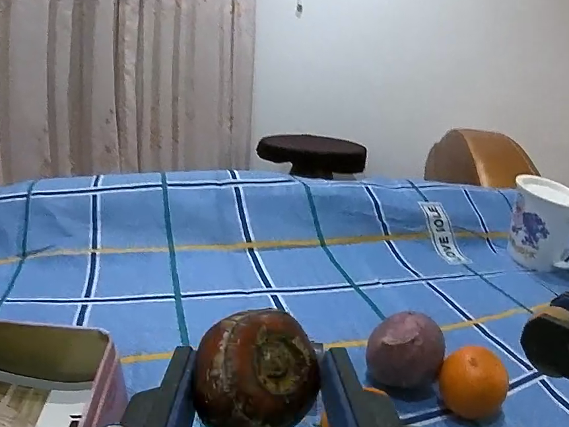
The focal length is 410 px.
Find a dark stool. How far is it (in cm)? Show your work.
Position in the image: (313, 153)
Edge pixels: (256, 149), (365, 163)
Apparent size = sqrt((365 - 256)**2 + (163 - 149)**2) = 110 px
Actual size ~ 59.7 cm
Distance from the camera = focal length * actual size / apparent size = 410 * 59.7 / 110 = 222.5 cm
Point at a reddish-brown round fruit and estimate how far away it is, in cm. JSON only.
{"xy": [257, 384], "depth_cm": 10.4}
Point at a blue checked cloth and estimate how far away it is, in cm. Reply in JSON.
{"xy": [187, 248], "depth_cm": 39.5}
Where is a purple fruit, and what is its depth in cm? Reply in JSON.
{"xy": [405, 351], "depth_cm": 21.5}
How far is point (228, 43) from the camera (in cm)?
210.3
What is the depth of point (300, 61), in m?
2.416
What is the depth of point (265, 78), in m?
2.512
